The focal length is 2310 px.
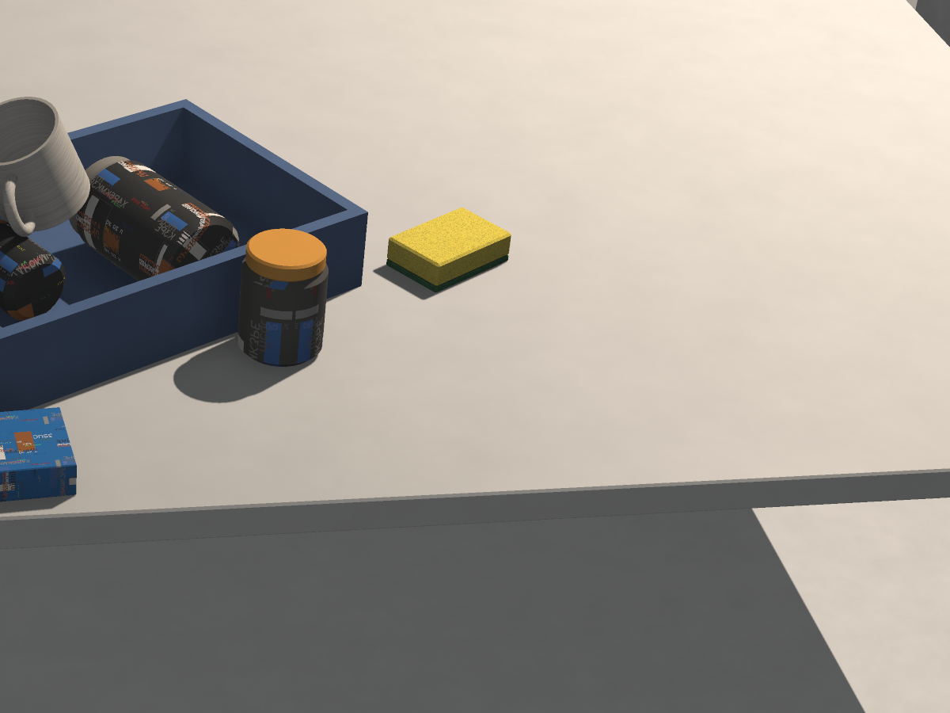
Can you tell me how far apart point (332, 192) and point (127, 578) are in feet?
3.31

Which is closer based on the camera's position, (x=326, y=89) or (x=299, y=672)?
(x=326, y=89)

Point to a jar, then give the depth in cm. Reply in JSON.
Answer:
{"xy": [147, 220], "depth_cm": 195.6}

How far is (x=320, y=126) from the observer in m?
2.32

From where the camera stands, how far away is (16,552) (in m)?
2.92

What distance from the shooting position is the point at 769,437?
6.287 feet

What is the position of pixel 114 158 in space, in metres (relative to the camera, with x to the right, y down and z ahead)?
(-0.317, -0.174, 2.030)

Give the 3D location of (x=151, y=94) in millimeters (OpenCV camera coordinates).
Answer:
(-327, -265, 2338)

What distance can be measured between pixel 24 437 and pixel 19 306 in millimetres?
198

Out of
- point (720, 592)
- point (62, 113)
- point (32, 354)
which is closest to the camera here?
point (32, 354)

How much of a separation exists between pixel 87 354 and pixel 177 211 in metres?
0.17

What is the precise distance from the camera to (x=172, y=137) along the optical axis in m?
2.16

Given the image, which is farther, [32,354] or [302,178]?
[302,178]

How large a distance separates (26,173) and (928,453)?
785mm

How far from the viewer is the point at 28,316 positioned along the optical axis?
1933 millimetres

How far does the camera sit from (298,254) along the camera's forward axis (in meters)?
1.90

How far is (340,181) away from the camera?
2.22 m

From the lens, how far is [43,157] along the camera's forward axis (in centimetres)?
192.0
